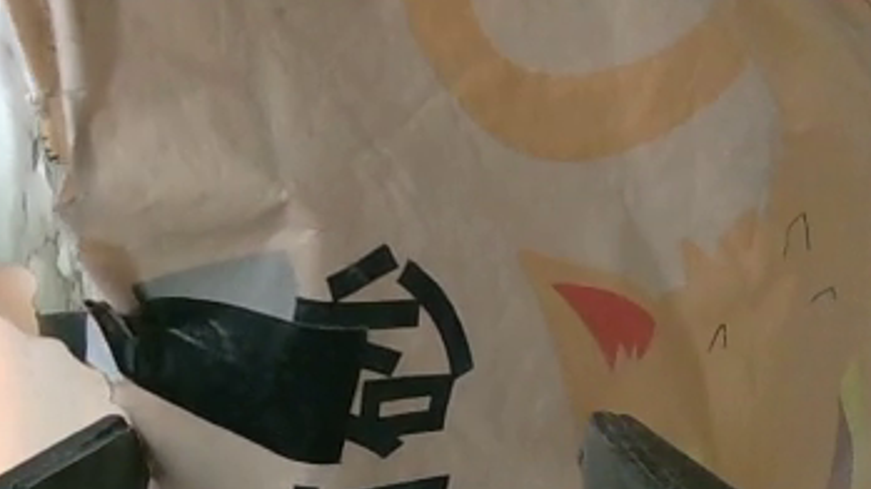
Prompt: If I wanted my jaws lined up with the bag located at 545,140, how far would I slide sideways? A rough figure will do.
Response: Right by 28 millimeters.

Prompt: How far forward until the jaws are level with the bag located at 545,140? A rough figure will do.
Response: 32 millimeters.

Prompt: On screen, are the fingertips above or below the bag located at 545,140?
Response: Below.

